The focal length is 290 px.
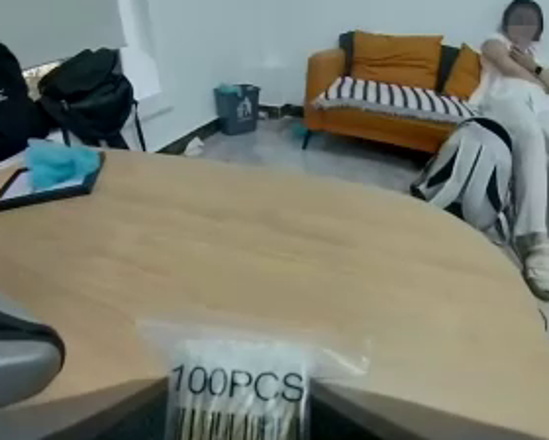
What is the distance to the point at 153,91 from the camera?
52.38 inches

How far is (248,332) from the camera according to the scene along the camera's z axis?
0.255 meters

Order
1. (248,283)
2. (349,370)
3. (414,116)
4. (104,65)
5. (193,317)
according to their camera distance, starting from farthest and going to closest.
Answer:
(414,116)
(104,65)
(248,283)
(193,317)
(349,370)

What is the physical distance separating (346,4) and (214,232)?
2.054 metres

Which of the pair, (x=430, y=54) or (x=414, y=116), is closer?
(x=414, y=116)

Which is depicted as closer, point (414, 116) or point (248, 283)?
point (248, 283)

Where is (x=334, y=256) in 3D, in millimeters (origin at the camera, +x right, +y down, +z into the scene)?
(71, 42, 344)

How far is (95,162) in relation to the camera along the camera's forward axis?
1.553 feet

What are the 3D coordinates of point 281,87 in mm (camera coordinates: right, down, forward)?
(66, -1022, 2190)

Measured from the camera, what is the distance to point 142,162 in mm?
534

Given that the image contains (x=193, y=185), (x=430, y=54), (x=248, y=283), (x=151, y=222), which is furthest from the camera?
(x=430, y=54)

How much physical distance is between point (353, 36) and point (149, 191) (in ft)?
6.092

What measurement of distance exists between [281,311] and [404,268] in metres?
0.161

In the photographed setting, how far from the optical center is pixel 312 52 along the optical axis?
1978mm

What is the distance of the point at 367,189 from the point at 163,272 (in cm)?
33.8

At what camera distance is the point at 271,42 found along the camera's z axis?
203.5 centimetres

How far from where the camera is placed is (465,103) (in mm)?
1472

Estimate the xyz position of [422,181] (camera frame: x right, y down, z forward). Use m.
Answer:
(0.664, -0.175, 1.269)

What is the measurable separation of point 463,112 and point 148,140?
1.588m

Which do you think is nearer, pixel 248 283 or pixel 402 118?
pixel 248 283

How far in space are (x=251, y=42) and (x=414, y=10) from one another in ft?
3.729

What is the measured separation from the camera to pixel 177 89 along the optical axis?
58.75 inches

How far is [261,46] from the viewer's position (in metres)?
2.074
